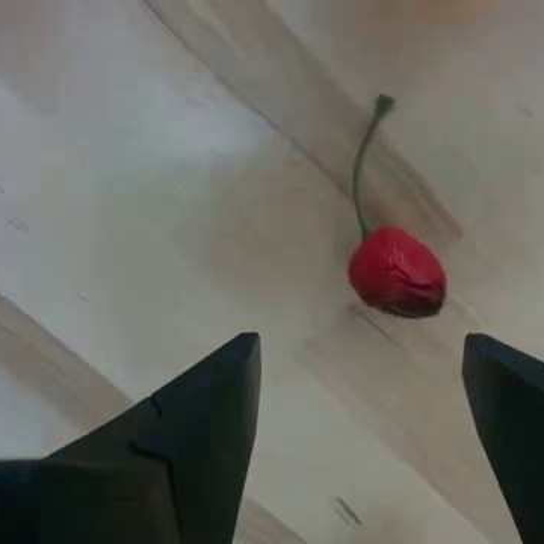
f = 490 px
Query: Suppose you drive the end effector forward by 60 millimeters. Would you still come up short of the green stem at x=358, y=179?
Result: No.
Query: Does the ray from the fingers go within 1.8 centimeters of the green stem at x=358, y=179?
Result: No.
